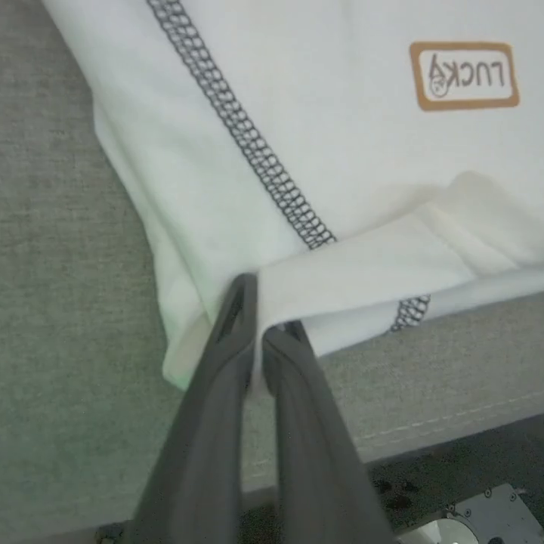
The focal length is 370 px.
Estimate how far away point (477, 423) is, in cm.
13.5
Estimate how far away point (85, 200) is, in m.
0.10
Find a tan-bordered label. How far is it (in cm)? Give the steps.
Pixel: (464, 75)
Edges: (463, 42), (465, 109)
Span in the image = √((465 - 463)² + (109 - 42)²) = 67 px
Actual span ≈ 2.4 cm
Distance = focal length · actual span / span in the image = 370 · 2.4 / 67 = 13.3 cm
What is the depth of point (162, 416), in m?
0.11
